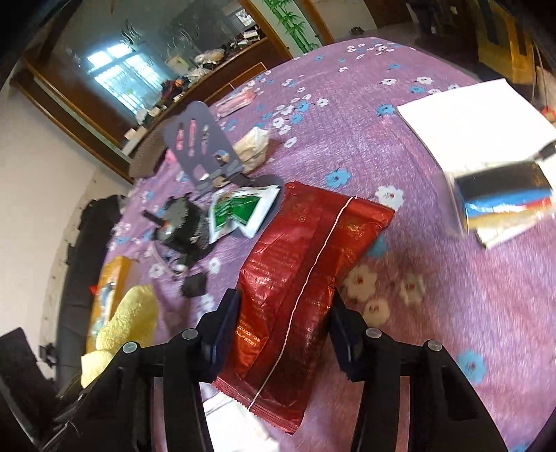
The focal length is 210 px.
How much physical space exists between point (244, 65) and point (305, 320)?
1127 mm

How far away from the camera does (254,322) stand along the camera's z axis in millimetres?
96

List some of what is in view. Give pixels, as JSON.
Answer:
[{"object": "red packet", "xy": [305, 271]}, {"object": "green wrapper", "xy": [240, 212]}]

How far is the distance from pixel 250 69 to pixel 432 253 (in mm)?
1118

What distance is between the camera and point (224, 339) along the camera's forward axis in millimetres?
80

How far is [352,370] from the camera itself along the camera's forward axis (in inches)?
2.58

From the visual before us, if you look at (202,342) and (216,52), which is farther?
(216,52)

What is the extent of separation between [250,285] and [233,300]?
12 millimetres

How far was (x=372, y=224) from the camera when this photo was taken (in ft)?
0.347

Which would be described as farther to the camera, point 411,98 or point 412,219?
point 411,98

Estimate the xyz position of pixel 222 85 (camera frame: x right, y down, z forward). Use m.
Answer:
(-0.273, -0.724, 0.851)

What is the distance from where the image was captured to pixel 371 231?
105 mm

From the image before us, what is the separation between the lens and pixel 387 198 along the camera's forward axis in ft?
0.431

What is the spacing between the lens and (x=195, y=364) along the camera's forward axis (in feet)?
0.211

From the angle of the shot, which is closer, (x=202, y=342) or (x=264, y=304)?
(x=202, y=342)

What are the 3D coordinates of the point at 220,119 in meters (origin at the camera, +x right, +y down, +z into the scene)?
(-0.112, -0.220, 0.364)

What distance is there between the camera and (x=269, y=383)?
8.5 cm

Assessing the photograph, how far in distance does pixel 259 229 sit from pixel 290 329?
0.324 ft
